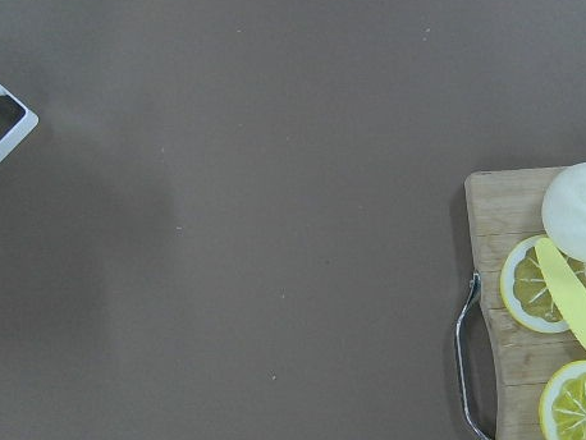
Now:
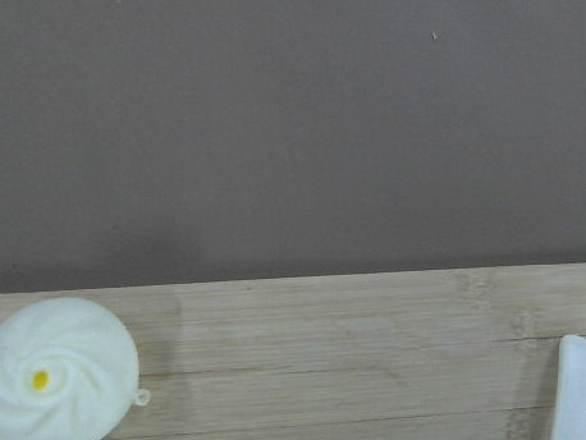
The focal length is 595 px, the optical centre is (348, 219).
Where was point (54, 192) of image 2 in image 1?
[534, 106]
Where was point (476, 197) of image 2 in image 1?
out of view
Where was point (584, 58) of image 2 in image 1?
out of view
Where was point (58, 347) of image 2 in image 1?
out of view
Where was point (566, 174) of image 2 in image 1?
out of view
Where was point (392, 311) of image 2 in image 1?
out of view
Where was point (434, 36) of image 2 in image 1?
out of view
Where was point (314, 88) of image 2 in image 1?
out of view
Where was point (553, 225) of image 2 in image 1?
out of view
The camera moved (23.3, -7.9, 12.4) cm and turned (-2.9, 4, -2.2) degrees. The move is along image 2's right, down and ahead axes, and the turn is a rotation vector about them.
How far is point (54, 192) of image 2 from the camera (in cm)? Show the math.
Match in image 1: (534, 106)
Lens distortion: small
With the camera's turn undone = (534, 106) rotated by (2.9, -4, 2.2) degrees = (496, 83)
Parallax in x = 496 - 54 = 442 px
Pixels from centre = 496 - 348 = 148 px
Depth = (focal length · move right - pixels from centre · move ahead) / parallax = (595 · 23.3 - 148 · 12.4) / 442 = (13863.5 - 1835.2) / 442 = 12028.3 / 442 = 27.2 cm
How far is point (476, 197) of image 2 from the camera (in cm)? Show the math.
Match in image 1: out of view, so can't triangulate
Depth by eye ≈ 29.5 cm
